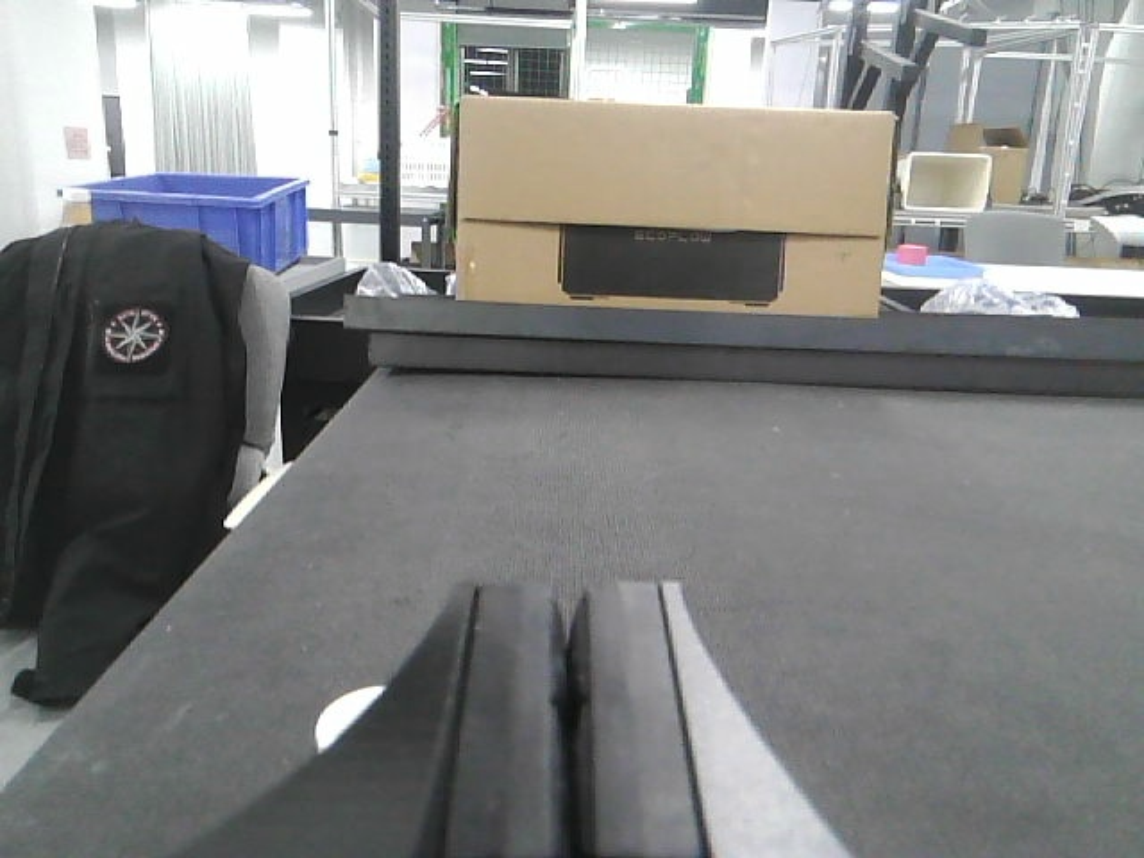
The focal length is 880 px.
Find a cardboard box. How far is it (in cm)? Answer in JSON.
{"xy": [672, 195], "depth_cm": 95.0}
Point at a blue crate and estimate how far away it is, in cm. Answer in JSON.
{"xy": [195, 208], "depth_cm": 150.4}
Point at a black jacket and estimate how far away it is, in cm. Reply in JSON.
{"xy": [117, 447], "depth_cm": 104.5}
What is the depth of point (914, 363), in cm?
96.0
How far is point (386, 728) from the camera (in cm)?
8.0
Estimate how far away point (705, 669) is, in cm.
9.3
